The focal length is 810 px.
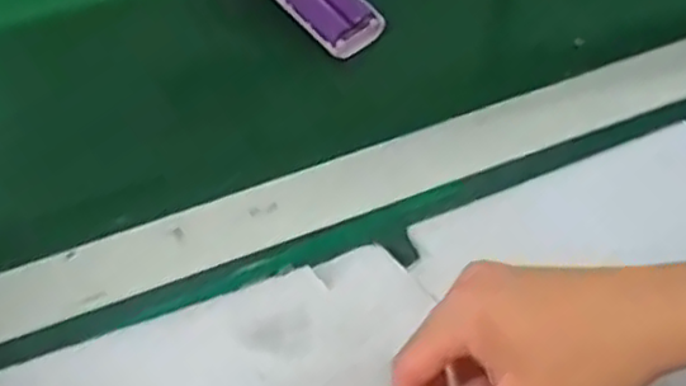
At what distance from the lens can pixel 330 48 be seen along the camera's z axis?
1.713 feet

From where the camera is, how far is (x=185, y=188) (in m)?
0.617

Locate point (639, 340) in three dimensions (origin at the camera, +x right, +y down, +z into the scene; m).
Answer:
(0.117, 0.058, 0.315)

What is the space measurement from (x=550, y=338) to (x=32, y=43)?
46.4 centimetres

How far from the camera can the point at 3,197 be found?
60.5cm

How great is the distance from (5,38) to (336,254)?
336 mm

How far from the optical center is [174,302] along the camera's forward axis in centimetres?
44.0

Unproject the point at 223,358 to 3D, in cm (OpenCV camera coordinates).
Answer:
(-5.8, 8.1, 40.6)

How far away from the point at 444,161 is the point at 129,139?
10.22 inches

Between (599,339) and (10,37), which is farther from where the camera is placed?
(10,37)

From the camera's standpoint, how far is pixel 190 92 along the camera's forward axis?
0.620m

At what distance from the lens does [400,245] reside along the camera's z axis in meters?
0.444

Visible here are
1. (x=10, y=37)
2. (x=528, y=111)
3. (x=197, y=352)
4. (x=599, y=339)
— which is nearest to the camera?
(x=599, y=339)

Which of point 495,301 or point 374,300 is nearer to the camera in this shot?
point 495,301

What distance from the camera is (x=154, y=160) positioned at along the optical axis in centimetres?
62.0

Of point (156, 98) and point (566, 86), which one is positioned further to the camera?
point (156, 98)

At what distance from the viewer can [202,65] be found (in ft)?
2.032

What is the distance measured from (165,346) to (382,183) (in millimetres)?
152

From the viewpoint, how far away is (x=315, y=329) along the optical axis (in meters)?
0.412

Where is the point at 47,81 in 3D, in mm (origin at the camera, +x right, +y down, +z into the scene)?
(-220, -83, 620)

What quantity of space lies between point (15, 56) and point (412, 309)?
15.01 inches

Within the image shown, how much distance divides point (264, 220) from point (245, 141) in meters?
0.164

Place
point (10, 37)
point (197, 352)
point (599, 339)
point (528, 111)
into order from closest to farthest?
point (599, 339)
point (197, 352)
point (528, 111)
point (10, 37)
